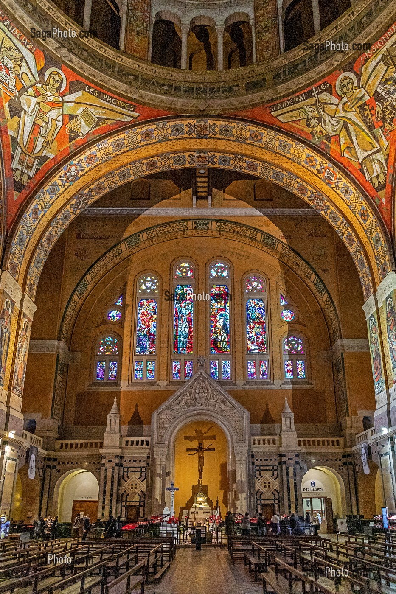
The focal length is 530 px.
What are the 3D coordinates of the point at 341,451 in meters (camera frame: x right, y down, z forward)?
(6.00, 6.47, 22.30)

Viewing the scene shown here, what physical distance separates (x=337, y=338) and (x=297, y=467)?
19.5 ft

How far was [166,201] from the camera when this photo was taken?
86.4 ft

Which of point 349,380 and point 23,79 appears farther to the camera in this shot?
point 349,380

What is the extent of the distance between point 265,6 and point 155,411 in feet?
54.2

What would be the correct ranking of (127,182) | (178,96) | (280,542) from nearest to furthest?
(280,542), (178,96), (127,182)

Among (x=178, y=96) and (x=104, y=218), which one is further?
(x=104, y=218)

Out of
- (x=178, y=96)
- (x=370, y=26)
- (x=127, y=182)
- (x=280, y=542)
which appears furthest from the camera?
(x=127, y=182)

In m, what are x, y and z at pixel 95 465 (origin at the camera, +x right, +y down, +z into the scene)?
(-4.35, 7.14, 22.55)

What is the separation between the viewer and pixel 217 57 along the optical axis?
19.8m

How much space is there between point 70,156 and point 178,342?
34.8ft

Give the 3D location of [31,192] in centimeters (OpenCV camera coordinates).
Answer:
(-560, -350, 1789)

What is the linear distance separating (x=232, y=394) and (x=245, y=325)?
3.49 m

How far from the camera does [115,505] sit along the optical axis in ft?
70.5

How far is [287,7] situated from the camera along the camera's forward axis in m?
19.9

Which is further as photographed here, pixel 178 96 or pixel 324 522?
pixel 324 522

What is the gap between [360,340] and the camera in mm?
23359

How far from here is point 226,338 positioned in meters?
25.8

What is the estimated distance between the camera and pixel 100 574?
10.3 metres

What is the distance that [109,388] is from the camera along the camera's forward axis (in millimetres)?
24750

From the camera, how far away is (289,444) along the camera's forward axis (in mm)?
22109

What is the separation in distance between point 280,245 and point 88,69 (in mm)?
12361

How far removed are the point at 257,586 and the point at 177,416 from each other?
45.6ft
